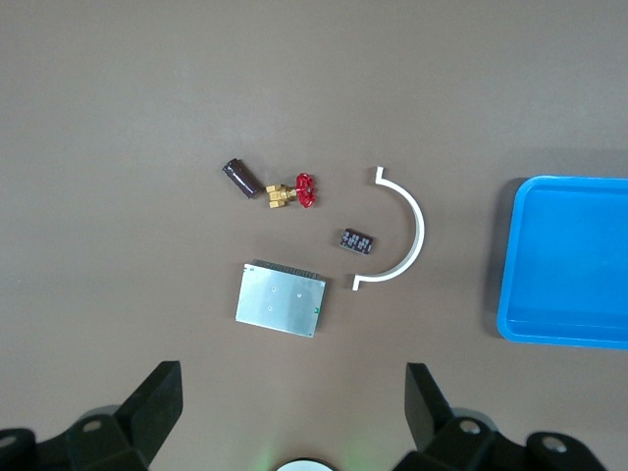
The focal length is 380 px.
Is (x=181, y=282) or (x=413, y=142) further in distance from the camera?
(x=181, y=282)

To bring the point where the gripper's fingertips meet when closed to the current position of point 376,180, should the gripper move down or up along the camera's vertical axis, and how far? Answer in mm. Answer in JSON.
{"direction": "up", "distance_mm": 152}

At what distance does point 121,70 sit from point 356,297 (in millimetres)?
520

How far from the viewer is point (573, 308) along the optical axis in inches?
24.08

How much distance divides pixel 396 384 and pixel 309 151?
0.42 meters

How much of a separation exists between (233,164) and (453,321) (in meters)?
0.44

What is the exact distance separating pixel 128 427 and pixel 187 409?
0.66 metres

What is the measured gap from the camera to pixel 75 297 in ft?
2.19

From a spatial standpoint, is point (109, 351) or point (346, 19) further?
point (109, 351)

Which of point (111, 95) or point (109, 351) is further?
point (109, 351)

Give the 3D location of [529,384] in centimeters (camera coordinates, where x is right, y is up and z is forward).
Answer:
(36.3, -24.7, 64.5)

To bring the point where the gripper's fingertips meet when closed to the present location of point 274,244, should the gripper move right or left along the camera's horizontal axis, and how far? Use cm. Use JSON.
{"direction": "left", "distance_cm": 6.0}

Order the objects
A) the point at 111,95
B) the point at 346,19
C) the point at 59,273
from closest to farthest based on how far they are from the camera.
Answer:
1. the point at 346,19
2. the point at 111,95
3. the point at 59,273

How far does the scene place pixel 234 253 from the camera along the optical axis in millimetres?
633

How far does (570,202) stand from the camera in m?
0.58

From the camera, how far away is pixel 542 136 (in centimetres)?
56.7

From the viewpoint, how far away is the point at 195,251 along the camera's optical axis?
0.64 m

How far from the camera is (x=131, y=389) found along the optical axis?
2.285 feet

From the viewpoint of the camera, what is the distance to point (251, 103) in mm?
584

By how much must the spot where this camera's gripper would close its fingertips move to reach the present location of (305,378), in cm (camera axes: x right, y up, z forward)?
(-1.0, -18.3, 50.6)

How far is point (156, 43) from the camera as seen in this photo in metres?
0.58

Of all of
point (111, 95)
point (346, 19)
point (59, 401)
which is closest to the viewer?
point (346, 19)

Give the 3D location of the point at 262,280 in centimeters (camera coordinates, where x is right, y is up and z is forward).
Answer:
(-8.6, -6.4, 59.9)

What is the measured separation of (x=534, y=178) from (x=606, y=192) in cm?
12.6

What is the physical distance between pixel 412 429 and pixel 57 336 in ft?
2.47

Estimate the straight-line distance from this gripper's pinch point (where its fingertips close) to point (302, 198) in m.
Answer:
0.42

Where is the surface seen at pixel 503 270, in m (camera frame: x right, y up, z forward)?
(0.301, -0.050, 0.610)
